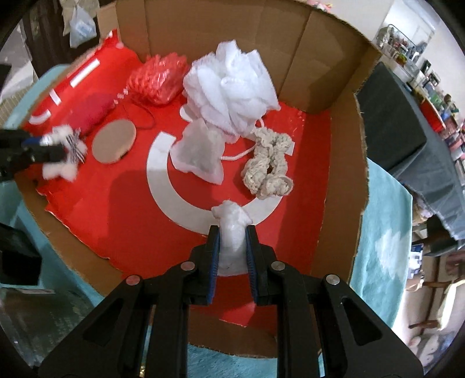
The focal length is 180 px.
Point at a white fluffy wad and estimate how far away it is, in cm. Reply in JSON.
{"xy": [231, 230], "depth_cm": 10.7}
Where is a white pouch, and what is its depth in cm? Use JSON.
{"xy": [200, 154], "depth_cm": 14.8}
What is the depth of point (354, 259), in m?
0.072
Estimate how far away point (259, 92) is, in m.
0.150
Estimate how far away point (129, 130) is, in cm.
15.5
